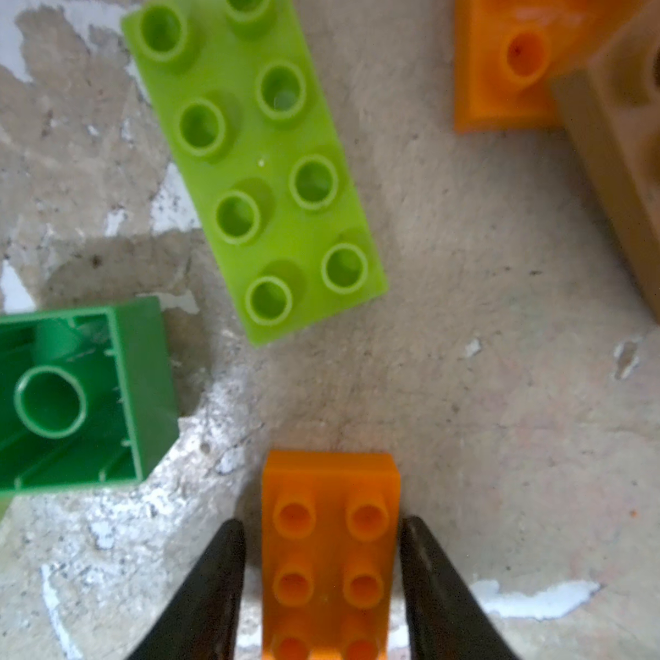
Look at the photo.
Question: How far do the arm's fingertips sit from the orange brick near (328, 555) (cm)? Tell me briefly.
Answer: The orange brick near (328, 555) is located 1 centimetre from the end effector's fingertips.

